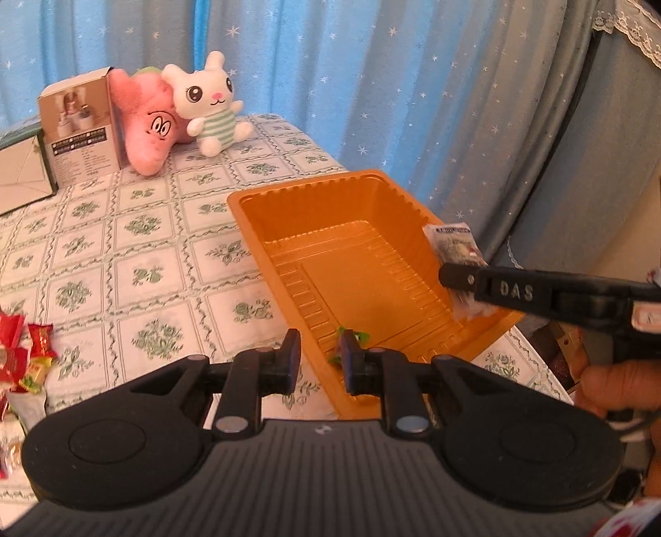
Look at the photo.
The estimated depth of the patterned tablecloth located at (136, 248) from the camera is 336 mm.
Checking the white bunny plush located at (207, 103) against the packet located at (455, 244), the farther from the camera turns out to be the white bunny plush.
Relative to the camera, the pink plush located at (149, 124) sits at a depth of 442 mm.
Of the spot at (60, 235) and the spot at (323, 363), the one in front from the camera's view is the spot at (323, 363).
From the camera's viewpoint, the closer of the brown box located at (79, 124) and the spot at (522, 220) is the brown box located at (79, 124).
